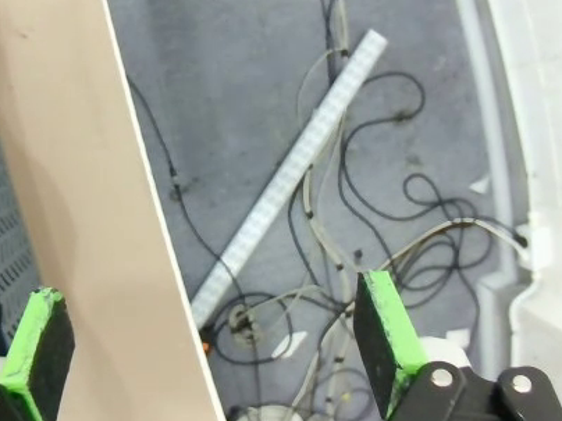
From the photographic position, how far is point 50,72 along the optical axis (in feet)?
1.266

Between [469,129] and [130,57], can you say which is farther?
[469,129]

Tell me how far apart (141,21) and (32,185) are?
95.0cm

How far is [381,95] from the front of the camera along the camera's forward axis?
1.372m

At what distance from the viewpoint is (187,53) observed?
4.102ft

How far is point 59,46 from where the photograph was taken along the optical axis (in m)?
0.383

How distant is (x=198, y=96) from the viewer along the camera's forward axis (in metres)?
1.273

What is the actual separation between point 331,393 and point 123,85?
1.294 metres

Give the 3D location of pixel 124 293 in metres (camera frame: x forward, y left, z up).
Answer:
(0.426, 0.135, -0.074)

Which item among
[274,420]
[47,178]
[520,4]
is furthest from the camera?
[274,420]

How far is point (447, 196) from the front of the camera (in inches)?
57.37

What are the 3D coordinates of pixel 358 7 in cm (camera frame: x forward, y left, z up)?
(132.3, -22.2, 55.5)

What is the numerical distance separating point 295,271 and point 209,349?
1.066ft

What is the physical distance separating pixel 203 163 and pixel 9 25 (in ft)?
3.053

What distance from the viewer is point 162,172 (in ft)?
4.207

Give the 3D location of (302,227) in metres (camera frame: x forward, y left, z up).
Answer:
(1.378, -0.059, -0.045)

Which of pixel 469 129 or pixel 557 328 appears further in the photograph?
pixel 469 129

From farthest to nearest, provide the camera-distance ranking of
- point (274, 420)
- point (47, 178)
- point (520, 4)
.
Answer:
1. point (274, 420)
2. point (520, 4)
3. point (47, 178)

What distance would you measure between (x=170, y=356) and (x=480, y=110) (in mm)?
1291

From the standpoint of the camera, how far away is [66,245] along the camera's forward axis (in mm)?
411

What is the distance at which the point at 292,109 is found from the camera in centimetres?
132.9

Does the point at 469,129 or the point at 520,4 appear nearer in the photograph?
the point at 520,4

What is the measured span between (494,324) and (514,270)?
0.182 metres
